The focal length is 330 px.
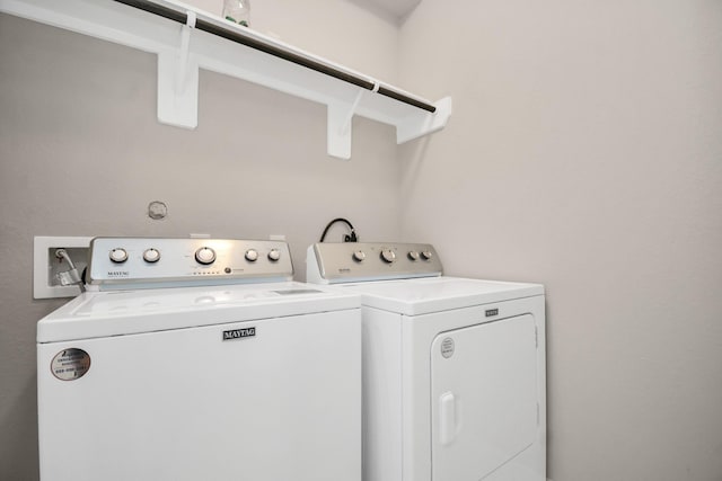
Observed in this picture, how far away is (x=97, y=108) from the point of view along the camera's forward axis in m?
1.19

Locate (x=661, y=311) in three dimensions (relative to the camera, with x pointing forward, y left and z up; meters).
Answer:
(1.02, -0.94, -0.22)

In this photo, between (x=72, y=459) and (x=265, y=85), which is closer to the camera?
(x=72, y=459)

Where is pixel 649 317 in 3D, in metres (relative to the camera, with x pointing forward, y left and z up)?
(1.04, -0.92, -0.25)

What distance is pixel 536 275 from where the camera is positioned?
1324 mm

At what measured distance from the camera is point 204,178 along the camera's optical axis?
138 centimetres

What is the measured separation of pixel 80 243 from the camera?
1.12 m

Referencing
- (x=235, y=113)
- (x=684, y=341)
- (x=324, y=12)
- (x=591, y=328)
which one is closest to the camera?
(x=684, y=341)

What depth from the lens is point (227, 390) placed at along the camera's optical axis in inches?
27.6

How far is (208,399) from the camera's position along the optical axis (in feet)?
2.24

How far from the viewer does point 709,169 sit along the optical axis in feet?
3.08

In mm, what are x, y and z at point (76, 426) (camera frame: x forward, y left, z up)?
(576, 503, -329)

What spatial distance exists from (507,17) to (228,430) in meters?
1.85

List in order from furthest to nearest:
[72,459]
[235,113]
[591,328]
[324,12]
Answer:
[324,12] > [235,113] > [591,328] > [72,459]

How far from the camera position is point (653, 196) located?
1.03 m

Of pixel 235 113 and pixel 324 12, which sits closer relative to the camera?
pixel 235 113

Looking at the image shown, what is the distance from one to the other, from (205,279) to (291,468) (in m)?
0.64

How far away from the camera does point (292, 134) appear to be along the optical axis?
163 cm

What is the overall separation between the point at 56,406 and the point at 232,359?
0.95ft

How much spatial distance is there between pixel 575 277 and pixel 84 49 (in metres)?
1.98

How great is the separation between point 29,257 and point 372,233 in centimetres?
143

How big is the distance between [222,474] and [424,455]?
49 centimetres

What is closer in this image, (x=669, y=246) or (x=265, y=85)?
(x=669, y=246)
